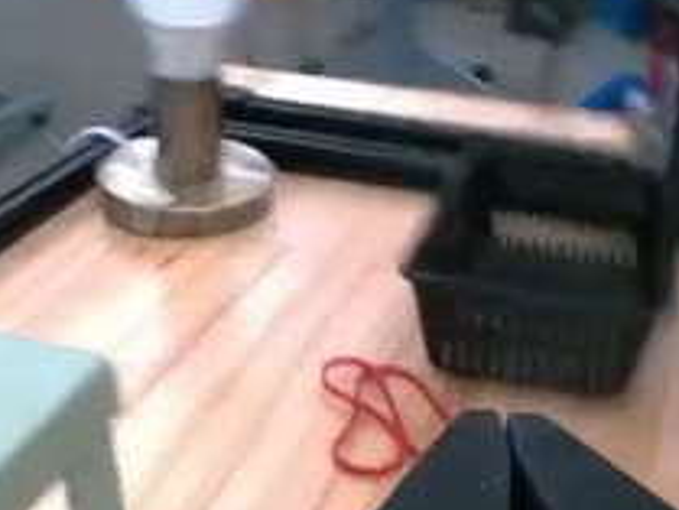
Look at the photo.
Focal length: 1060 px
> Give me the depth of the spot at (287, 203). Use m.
Approximately 0.62 m
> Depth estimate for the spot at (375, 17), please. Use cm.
Approximately 233 cm
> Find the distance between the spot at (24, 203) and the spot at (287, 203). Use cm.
Approximately 15 cm
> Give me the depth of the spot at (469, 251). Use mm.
Approximately 527 mm
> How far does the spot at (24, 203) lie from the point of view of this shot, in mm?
Approximately 585 mm
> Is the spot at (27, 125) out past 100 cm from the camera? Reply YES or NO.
YES
